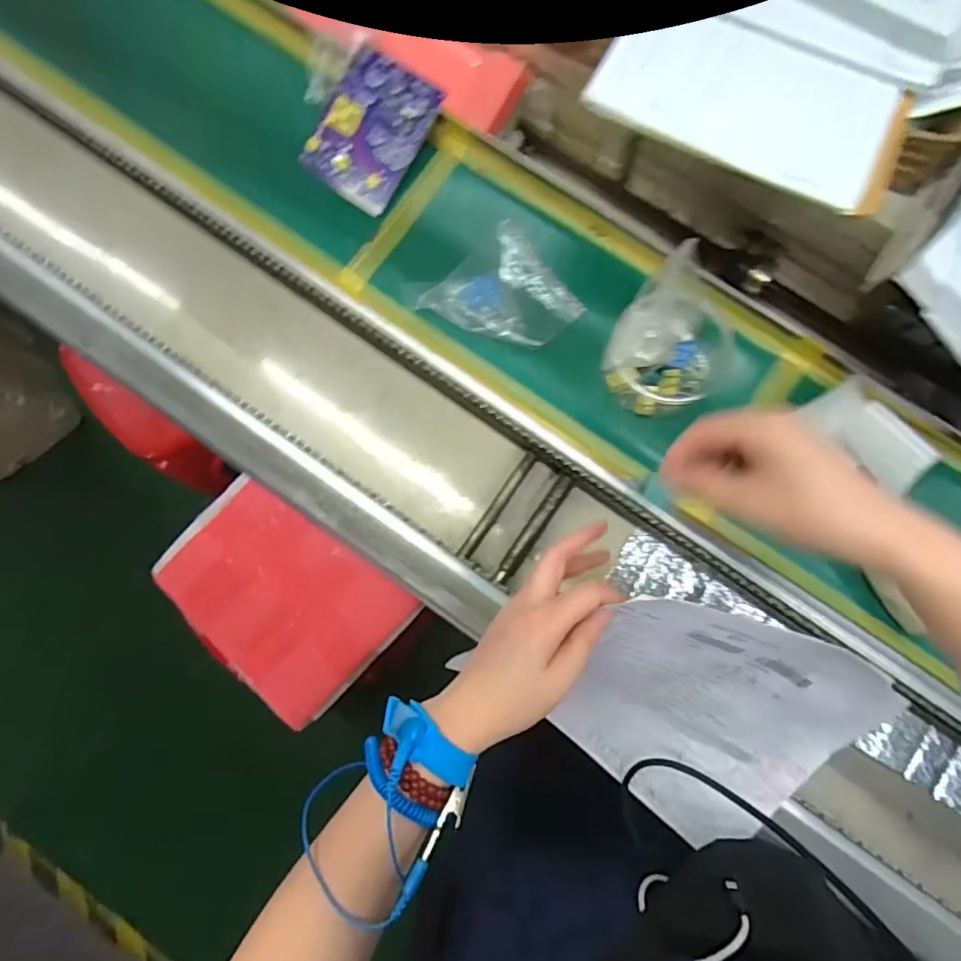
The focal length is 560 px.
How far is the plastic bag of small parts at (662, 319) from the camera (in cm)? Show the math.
Edges: (697, 244), (601, 366)
True size ≈ 12.8 cm
Size in pixels = √((697 - 601)² + (366 - 244)²) = 155 px
Depth = focal length × true size / size in pixels = 560 × 12.8 / 155 = 46.2 cm
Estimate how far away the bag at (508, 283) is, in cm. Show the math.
Edges: (417, 310), (519, 226)
True size ≈ 12.0 cm
Size in pixels = √((519 - 417)² + (310 - 226)²) = 132 px
Depth = focal length × true size / size in pixels = 560 × 12.0 / 132 = 50.9 cm
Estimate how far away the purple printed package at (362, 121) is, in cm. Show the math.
Edges: (406, 70), (334, 192)
True size ≈ 13.6 cm
Size in pixels = √((406 - 334)² + (192 - 70)²) = 142 px
Depth = focal length × true size / size in pixels = 560 × 13.6 / 142 = 53.6 cm
